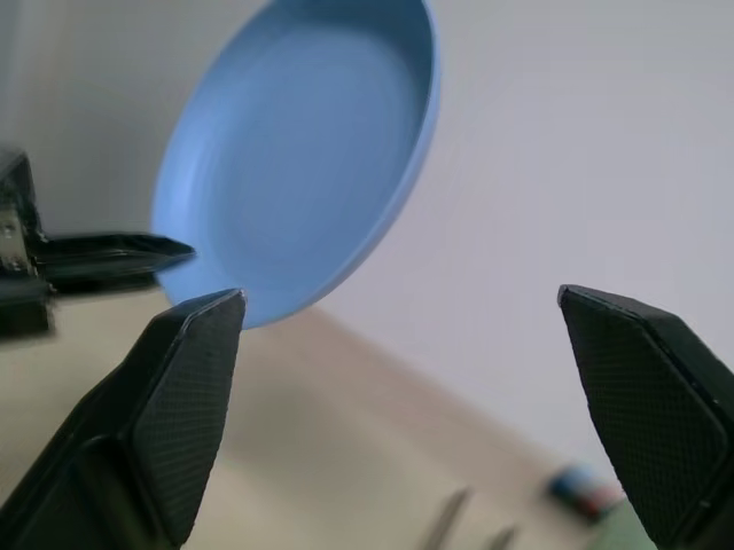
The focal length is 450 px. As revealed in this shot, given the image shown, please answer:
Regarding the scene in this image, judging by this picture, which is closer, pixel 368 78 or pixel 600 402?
pixel 600 402

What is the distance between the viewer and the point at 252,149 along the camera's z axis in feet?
0.889

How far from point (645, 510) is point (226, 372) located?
76mm

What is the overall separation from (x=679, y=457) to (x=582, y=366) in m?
0.031

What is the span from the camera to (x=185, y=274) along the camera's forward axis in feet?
0.837

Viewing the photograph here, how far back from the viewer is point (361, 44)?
8.97 inches

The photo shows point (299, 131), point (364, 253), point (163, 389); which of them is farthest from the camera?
point (299, 131)

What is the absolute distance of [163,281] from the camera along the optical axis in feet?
0.846

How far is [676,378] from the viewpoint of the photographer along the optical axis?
6.4 centimetres

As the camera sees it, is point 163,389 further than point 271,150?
No

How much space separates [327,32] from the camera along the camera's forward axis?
0.248 meters

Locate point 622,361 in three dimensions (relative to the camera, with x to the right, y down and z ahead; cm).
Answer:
(4.5, 1.5, 7.7)

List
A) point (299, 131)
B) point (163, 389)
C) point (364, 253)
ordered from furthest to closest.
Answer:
point (299, 131) → point (364, 253) → point (163, 389)

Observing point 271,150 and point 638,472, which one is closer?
point 638,472

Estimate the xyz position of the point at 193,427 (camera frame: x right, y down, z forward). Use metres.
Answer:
(-0.027, 0.025, 0.073)

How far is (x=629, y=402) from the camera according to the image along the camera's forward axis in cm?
7.6

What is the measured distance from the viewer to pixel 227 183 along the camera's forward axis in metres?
0.264

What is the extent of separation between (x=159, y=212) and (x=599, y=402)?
239 mm

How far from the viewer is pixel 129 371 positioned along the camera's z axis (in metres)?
0.064

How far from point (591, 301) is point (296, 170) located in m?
0.185

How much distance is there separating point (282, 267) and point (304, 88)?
0.388 feet

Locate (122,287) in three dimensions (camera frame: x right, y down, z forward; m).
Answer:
(-0.132, 0.008, 0.250)

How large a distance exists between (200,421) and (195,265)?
190 mm
